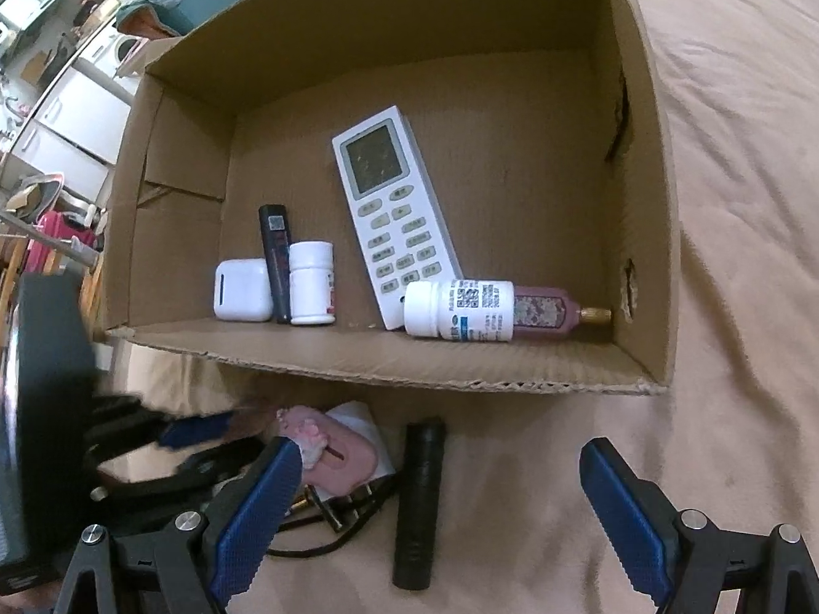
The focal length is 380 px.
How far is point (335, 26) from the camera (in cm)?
15.1
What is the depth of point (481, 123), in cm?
18.6
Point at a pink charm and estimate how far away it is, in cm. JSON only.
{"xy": [336, 448], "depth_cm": 15.9}
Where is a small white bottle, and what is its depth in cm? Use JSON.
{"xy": [311, 282], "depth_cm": 20.0}
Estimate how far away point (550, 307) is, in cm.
17.2
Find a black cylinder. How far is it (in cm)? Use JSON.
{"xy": [420, 504], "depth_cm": 16.8}
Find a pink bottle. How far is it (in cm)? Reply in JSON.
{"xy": [545, 310], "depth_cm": 17.3}
